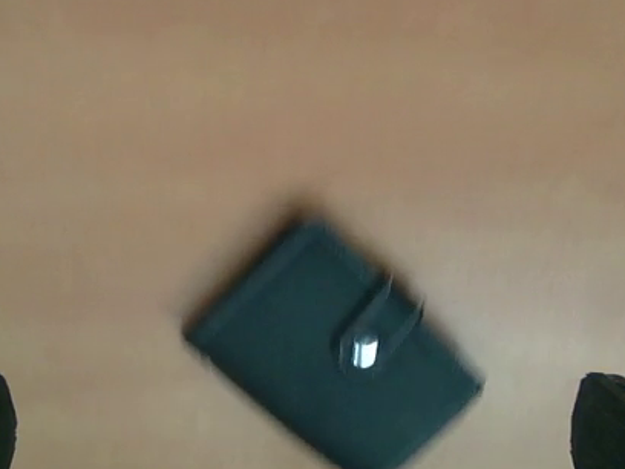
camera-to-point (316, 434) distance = 26.3 cm
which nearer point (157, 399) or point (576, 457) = Point (576, 457)
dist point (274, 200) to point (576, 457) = 16.8 cm
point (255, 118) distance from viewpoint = 23.8 cm
